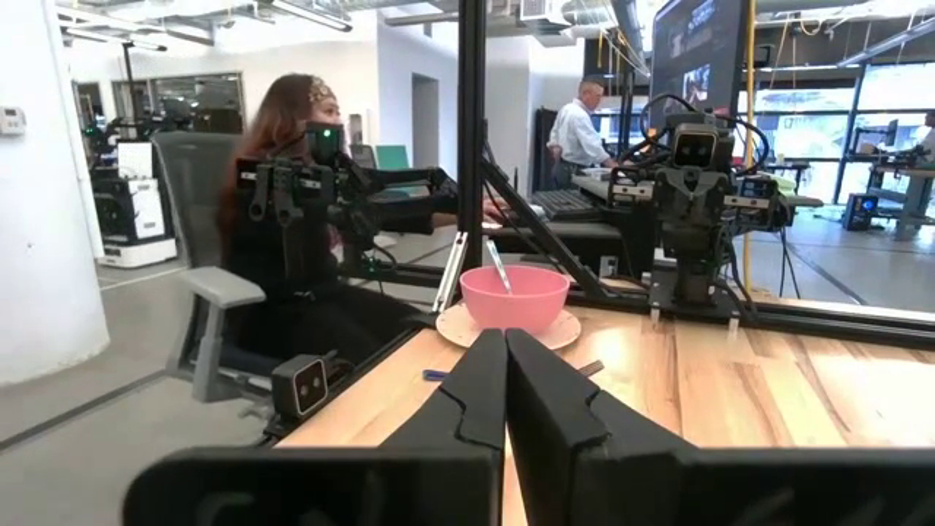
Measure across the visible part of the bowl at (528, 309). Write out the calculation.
True span ≈ 13.4 cm
Opposite edges: (462, 293), (562, 302)
Span in the image = √((562 − 462)² + (302 − 293)²) = 100 px
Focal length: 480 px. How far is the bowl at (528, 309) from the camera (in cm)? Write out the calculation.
Distance from the camera = focal length × true span ÷ span in the image = 480 × 13.4 ÷ 100 = 64.3 cm
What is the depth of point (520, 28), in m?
5.537
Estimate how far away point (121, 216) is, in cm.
410.4
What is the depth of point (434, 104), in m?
6.161
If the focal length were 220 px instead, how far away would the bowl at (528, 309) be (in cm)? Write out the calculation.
Distance from the camera = focal length × true span ÷ span in the image = 220 × 13.4 ÷ 100 = 29.5 cm
